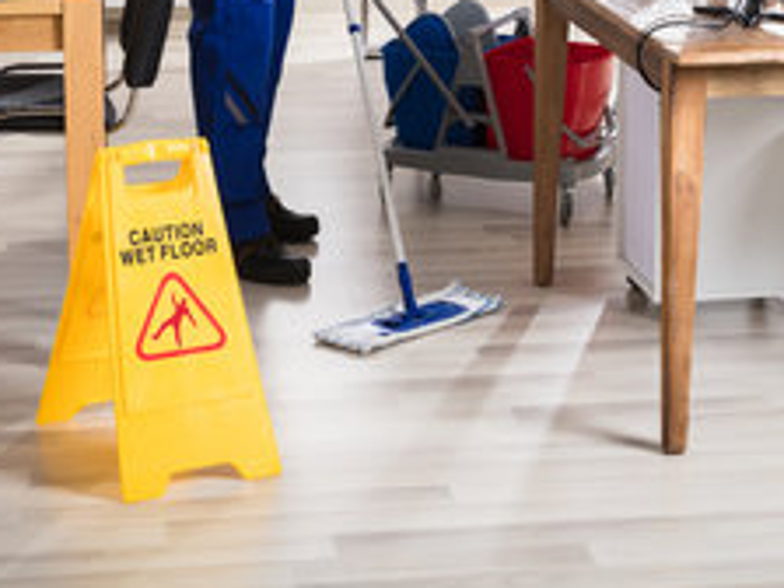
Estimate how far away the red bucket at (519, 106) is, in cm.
481.6
